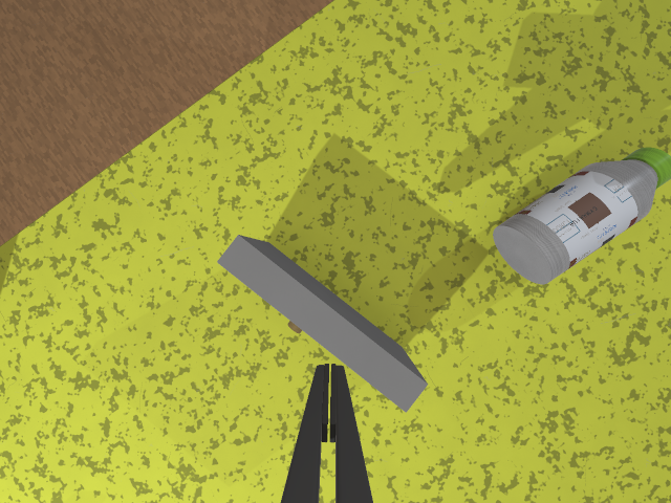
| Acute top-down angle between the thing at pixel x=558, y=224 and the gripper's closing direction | 36 degrees |
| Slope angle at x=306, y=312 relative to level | 0 degrees |
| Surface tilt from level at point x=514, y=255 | 90 degrees |
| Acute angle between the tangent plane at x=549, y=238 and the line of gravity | 78 degrees |
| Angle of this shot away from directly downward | 2 degrees |
